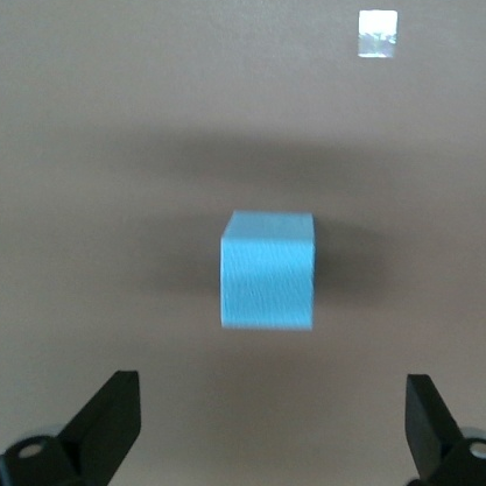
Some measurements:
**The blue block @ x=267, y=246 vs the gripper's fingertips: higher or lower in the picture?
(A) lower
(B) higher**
(B) higher

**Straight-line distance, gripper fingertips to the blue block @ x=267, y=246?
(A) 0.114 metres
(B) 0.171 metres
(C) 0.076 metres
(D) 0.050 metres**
(A) 0.114 metres

